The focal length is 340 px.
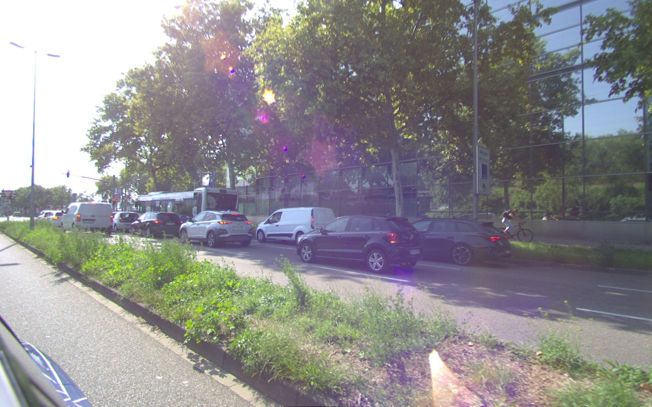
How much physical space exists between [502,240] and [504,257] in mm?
473

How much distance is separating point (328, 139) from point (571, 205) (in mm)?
14272

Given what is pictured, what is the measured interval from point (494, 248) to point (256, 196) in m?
32.9

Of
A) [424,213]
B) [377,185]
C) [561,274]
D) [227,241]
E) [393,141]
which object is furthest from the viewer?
[377,185]

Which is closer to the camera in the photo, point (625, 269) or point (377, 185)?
point (625, 269)

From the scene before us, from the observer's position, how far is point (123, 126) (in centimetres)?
3904

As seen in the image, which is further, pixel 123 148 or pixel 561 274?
pixel 123 148

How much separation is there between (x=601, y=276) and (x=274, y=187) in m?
41.0

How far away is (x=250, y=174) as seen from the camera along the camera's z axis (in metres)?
30.8

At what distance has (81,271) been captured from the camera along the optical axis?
7.21m

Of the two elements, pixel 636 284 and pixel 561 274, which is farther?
pixel 561 274

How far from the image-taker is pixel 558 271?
9.66 metres

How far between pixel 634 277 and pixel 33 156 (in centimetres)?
2666

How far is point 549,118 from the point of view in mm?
26126

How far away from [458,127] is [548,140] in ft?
41.9

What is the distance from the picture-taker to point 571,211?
19.2 m

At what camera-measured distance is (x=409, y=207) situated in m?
38.7

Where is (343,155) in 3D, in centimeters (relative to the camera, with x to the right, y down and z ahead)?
(147, -290, 2164)

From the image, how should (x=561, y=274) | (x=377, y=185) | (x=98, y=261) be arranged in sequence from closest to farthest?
(x=98, y=261) < (x=561, y=274) < (x=377, y=185)

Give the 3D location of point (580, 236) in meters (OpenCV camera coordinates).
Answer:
(14.44, 1.84, 18.85)

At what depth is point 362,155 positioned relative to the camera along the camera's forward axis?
22.1 m

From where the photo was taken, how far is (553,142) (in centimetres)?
2393

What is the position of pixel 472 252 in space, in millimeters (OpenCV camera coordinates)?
(4518, 1468, 10095)
